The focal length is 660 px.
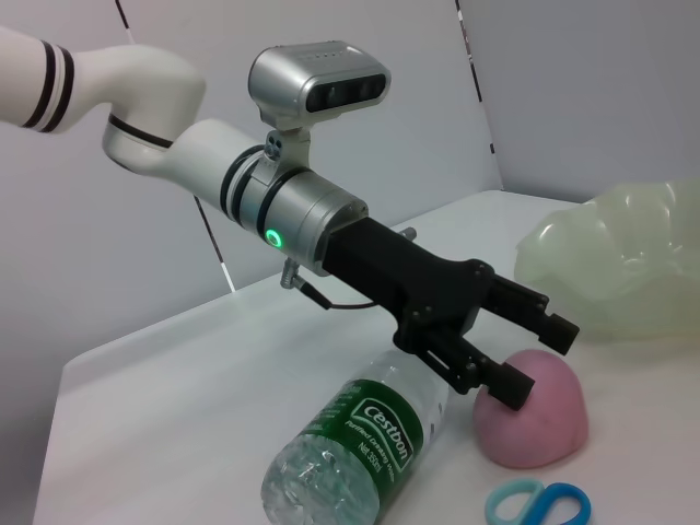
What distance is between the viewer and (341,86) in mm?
383

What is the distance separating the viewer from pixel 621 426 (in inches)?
14.76

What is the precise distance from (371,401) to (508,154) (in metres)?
0.611

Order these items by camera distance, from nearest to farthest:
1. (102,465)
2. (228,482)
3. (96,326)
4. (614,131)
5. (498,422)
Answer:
(498,422)
(228,482)
(102,465)
(614,131)
(96,326)

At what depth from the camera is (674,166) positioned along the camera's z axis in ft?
2.015

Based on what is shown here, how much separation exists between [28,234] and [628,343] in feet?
2.176

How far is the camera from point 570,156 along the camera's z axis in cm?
76.5

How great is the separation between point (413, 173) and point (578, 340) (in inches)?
18.71

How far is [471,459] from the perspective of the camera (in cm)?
38.5

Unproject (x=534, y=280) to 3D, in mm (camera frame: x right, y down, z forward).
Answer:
(134, 12, 503)

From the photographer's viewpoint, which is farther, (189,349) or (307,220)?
(189,349)

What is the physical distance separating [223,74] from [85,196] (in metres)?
0.219

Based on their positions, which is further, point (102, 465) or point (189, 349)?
point (189, 349)

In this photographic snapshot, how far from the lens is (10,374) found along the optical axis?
0.810 m

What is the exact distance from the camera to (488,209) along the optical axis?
2.809 feet

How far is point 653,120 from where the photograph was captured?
0.616m

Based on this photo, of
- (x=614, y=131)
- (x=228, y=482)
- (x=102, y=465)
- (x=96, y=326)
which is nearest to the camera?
(x=228, y=482)

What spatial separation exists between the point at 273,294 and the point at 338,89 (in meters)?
0.445

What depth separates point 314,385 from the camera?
0.537 metres

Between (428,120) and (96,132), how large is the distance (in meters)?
0.418

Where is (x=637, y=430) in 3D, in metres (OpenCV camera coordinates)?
(0.153, 0.091, 0.367)

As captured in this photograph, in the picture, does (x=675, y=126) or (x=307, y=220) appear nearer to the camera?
(x=307, y=220)

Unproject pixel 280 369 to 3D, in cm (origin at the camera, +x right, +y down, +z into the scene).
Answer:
(-6.8, 9.3, 58.7)
